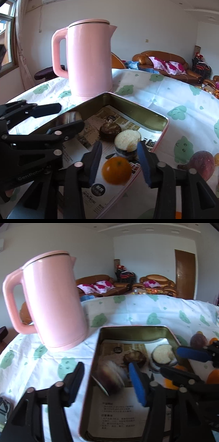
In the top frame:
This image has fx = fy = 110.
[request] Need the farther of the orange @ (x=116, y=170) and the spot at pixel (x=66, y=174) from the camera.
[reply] That would be the orange @ (x=116, y=170).
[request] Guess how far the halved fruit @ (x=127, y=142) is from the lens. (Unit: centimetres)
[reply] The halved fruit @ (x=127, y=142) sits about 13.3cm away.
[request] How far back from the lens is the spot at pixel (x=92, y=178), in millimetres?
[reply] 69mm from the camera.
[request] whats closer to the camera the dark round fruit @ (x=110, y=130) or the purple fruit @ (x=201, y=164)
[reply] The purple fruit.
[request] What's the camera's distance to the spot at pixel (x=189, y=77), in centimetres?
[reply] Maybe 209.5cm.
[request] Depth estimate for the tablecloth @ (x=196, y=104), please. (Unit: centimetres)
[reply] 23.4cm or so.
